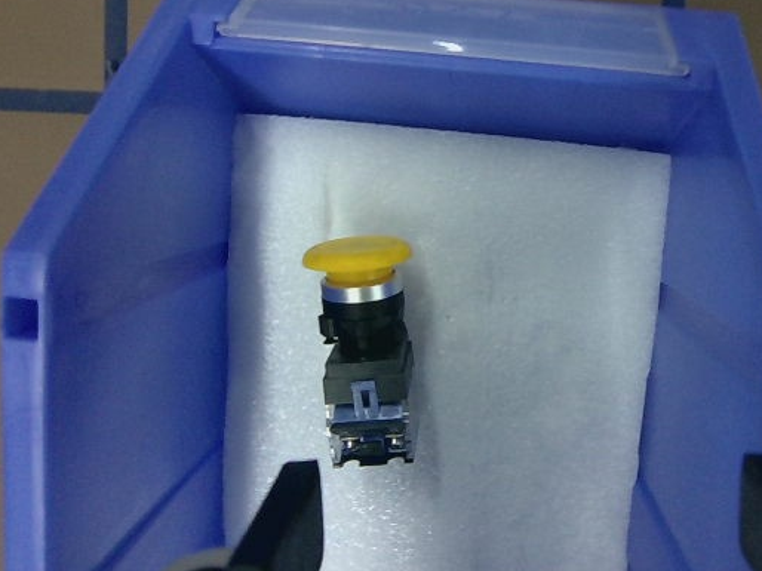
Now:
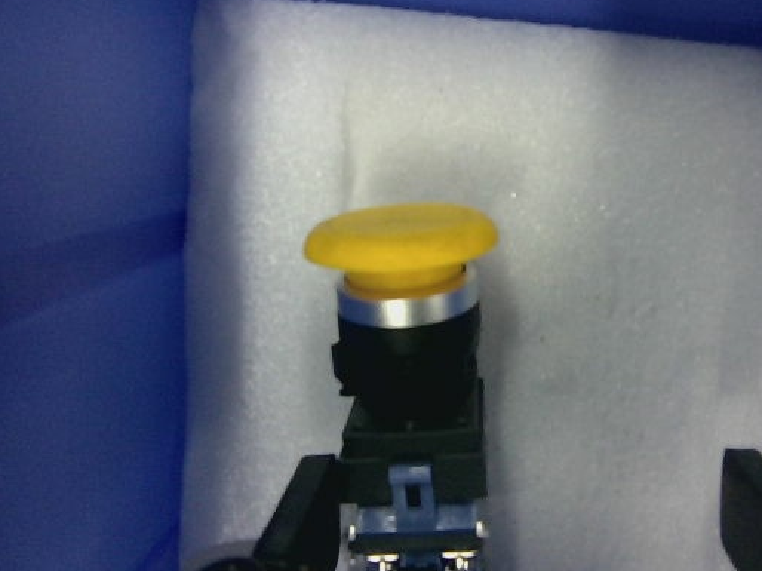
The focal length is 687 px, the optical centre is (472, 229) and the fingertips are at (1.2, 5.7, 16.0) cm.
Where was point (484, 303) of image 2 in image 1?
[408, 293]
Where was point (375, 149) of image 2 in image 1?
[344, 203]
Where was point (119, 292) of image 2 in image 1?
[192, 290]
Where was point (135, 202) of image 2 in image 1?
[200, 237]
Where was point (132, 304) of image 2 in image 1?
[199, 297]
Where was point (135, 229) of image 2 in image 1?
[200, 253]
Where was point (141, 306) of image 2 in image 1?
[203, 299]
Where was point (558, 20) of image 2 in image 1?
[450, 127]
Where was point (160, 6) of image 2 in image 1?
[217, 125]
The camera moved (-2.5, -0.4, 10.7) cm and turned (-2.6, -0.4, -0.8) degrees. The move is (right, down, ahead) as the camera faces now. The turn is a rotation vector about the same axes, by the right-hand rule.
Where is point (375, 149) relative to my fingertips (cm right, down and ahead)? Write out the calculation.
In image 1: (344, 203)
Lens distortion: small
Corrected for the turn = (344, 203) rotated by (2.6, 0.4, 0.8) degrees = (349, 170)
Parallax in x = 349 - 375 = -26 px
Pixels from centre = 349 - 472 = -123 px
Depth = (focal length * move right - pixels from centre * move ahead) / parallax = (687 * (-2.5) - (-123) * 10.7) / (-26) = (-1717.5 - (-1316.1)) / (-26) = -401.4 / (-26) = 15.4 cm
Right of the camera = (x - centre x) * depth / focal length = (375 - 472) * 15.4 / 687 = -2.2 cm
Down from the camera = (y - centre y) * depth / focal length = (149 - 229) * 15.4 / 687 = -1.8 cm
From the fingertips = (right, down, depth) - fingertips = (-2.2, -1.8, 15.4) - (1.2, 5.7, 16.0) = (-3.4, -7.5, -0.6) cm
Between the fingers? no
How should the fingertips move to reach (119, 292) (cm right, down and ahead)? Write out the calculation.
In image 1: (192, 290)
Lens distortion: small
Corrected for the turn = (192, 290) rotated by (2.6, 0.4, 0.8) degrees = (198, 255)
Parallax in x = 198 - 119 = 79 px
Pixels from centre = 198 - 472 = -274 px
Depth = (focal length * move right - pixels from centre * move ahead) / parallax = (687 * (-2.5) - (-274) * 10.7) / 79 = (-1717.5 - (-2931.8)) / 79 = 1214.3 / 79 = 15.4 cm
Right of the camera = (x - centre x) * depth / focal length = (119 - 472) * 15.4 / 687 = -7.9 cm
Down from the camera = (y - centre y) * depth / focal length = (292 - 229) * 15.4 / 687 = 1.4 cm
From the fingertips = (right, down, depth) - fingertips = (-7.9, 1.4, 15.4) - (1.2, 5.7, 16.0) = (-9.1, -4.3, -0.6) cm
Between the fingers? no
